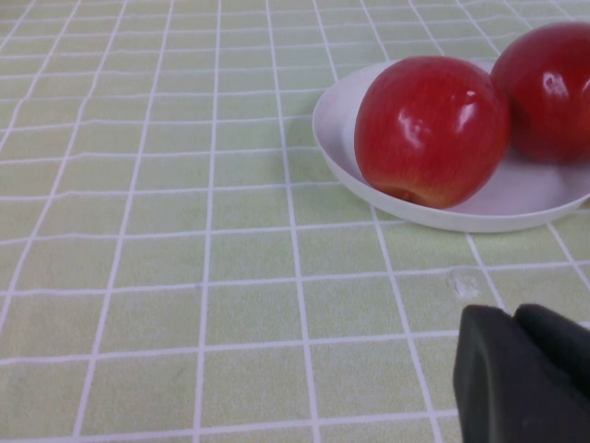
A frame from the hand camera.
[request] Planning a pinch grasp on the apple @ (433, 122): how wide is it?
[reply] 81 millimetres
[request] Give an estimate of the distance between the apple @ (433, 122) and the white plate @ (527, 194).
[reply] 95 millimetres
[request] So how far away from us is the apple @ (433, 122) in this picture?
[reply] 276 millimetres
